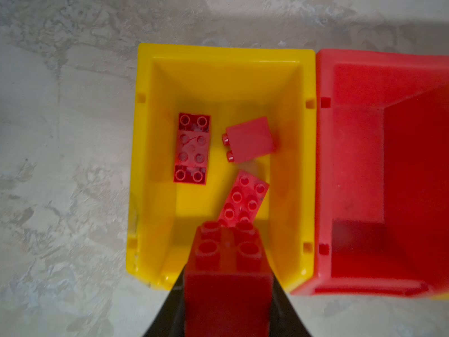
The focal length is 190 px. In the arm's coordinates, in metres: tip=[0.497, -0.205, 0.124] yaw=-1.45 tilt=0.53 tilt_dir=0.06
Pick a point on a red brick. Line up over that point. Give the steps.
Red brick: pixel (228, 271)
Going straight down, the gripper lands at: (226, 269)
Gap right in the image ≈ 0.000 m
Gap up in the image ≈ 0.013 m
Image right, in the arm's axes = (cos(yaw), sin(yaw)) = (cos(-1.45), sin(-1.45)) = (0.121, -0.993)
Image up, in the arm's axes = (-sin(yaw), cos(yaw)) = (0.993, 0.121)
Move = gap right × image right + gap up × image up = 0.000 × (0.121, -0.993) + 0.013 × (0.993, 0.121) = (0.013, 0.002) m
Target = tip + move = (0.497, -0.205) + (0.013, 0.002) = (0.510, -0.203) m
Distance to move = √(0.013² + 0.002²) = 0.013 m
Already lined up (within 0.02 m)? 0.013 < 0.02, so yes
